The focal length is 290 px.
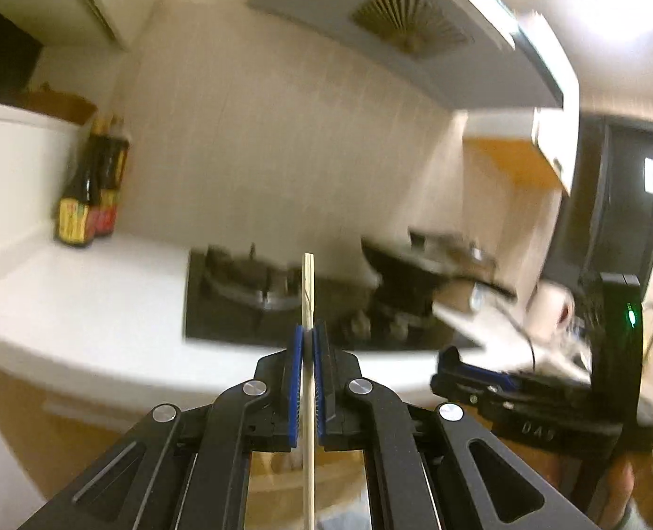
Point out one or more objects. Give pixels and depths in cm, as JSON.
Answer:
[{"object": "wooden chopstick", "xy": [307, 287], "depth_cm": 15.1}]

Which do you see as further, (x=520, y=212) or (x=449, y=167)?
(x=520, y=212)

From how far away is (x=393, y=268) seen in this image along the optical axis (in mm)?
698

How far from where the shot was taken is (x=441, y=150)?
102.4 cm

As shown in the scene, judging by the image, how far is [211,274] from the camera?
55.0cm

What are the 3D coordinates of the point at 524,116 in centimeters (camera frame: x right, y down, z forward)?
(74.3, -54.0, 77.7)

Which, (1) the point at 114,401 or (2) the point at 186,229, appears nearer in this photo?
(1) the point at 114,401

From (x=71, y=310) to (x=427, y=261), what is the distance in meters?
0.706

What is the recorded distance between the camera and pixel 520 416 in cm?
15.1

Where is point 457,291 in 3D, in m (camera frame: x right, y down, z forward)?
(0.474, 0.095, 0.974)

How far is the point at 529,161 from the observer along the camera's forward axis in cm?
93.9

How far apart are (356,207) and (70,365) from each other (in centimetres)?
88.8

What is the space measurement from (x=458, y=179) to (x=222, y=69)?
3.252 ft

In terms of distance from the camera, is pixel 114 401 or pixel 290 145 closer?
pixel 114 401

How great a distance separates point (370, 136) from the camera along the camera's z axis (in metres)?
0.888

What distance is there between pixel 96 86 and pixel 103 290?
0.599m

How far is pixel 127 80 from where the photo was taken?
0.528 metres

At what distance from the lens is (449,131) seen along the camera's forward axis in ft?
3.325
